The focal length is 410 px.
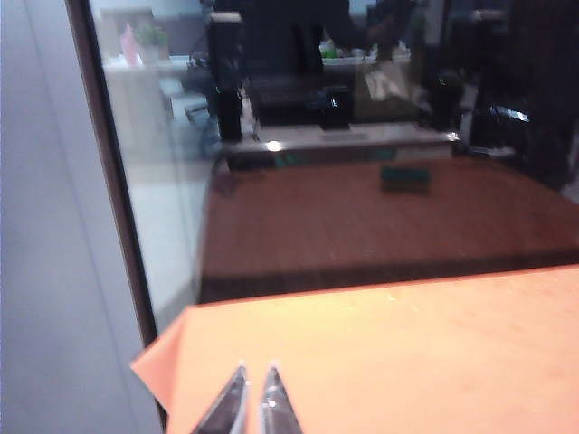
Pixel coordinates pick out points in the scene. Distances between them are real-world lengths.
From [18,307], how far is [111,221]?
152 millimetres

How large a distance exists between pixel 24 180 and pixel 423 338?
18.28 inches

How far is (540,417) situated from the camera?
1.207 ft

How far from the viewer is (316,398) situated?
0.391 metres

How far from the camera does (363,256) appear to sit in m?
0.636

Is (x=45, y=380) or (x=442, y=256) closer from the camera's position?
(x=45, y=380)

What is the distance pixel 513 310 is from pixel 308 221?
36.0 centimetres

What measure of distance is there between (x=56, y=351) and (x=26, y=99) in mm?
304

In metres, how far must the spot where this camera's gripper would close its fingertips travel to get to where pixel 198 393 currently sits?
0.344

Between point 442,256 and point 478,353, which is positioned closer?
point 478,353

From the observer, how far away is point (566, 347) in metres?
0.447

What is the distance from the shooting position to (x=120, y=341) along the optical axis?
52.9cm

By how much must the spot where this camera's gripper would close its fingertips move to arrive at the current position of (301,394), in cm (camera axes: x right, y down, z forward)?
(1.3, 13.2, 30.1)

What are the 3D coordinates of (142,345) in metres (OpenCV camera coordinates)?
(-0.201, 0.166, 0.535)

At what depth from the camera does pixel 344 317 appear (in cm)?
49.7

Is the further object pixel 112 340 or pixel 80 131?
pixel 112 340

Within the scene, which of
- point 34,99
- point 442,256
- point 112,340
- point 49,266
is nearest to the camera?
point 34,99

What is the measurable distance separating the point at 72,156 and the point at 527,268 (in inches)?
24.33

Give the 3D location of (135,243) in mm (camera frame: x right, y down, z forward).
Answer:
(-206, 33, 524)

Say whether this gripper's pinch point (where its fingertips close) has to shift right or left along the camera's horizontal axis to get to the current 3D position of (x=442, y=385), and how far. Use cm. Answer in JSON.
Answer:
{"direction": "right", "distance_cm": 15.1}

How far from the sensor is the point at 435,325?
0.484 m

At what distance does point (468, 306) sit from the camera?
20.27 inches

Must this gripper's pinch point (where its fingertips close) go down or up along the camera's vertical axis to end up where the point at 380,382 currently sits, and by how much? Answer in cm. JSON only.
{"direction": "down", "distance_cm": 12.4}

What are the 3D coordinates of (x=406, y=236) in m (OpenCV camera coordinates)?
(0.184, 0.031, 0.692)

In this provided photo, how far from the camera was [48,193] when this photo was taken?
44.5 centimetres

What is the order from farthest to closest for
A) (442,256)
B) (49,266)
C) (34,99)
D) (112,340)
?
(442,256) → (112,340) → (49,266) → (34,99)

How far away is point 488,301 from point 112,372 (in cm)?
49.6
